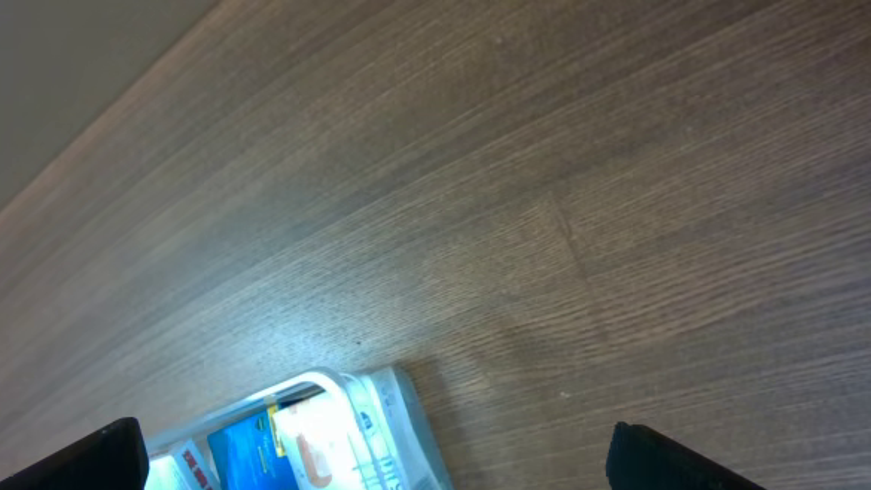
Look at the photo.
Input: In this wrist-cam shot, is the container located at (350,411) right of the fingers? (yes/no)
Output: no
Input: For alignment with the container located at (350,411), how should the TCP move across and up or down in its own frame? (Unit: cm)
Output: left: 2.5 cm; down: 12.9 cm
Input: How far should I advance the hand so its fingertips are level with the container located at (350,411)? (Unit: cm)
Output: 15.5 cm
